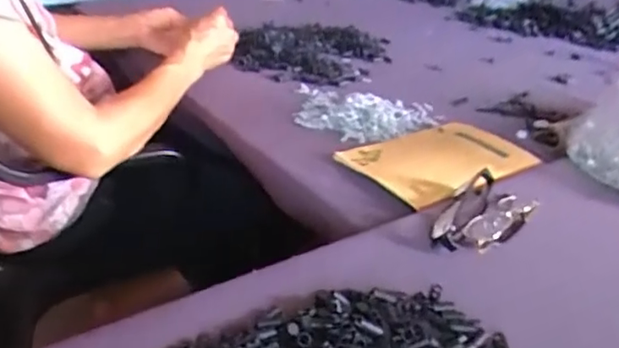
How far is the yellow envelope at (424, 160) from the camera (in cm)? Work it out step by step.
Edges: (333, 155), (541, 162)
Real span ~ 24.8 cm
Span in the image = sqrt((541 - 333)**2 + (162 - 155)**2) = 208 px
Focal length ~ 590 px
Distance = focal length * real span / span in the image = 590 * 24.8 / 208 = 70.3 cm
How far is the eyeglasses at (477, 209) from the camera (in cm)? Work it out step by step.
Edges: (487, 168), (433, 245)
Real span ~ 9.1 cm
Span in the image = sqrt((487 - 433)**2 + (245 - 168)**2) = 94 px
Distance = focal length * real span / span in the image = 590 * 9.1 / 94 = 57.1 cm
